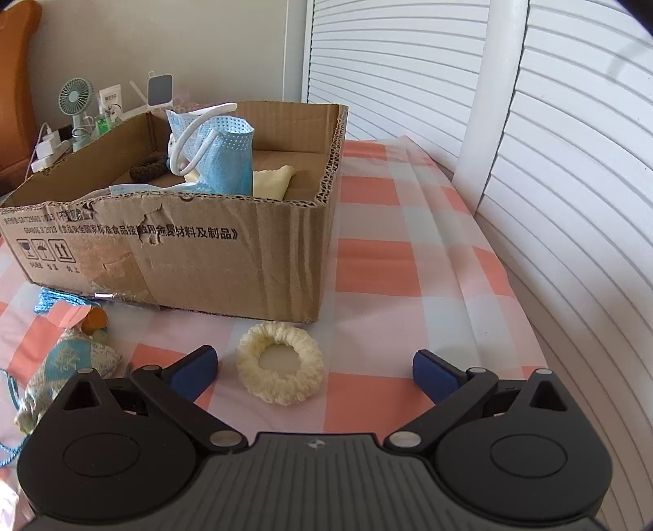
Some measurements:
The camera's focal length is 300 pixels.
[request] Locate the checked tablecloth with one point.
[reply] x=408, y=262
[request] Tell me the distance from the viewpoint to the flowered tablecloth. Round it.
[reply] No flowered tablecloth visible
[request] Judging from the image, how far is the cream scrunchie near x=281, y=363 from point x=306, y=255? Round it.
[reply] 2 in
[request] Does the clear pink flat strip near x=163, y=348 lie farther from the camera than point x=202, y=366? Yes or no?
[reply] No clear pink flat strip in view
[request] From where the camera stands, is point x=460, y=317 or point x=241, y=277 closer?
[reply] Point x=241, y=277
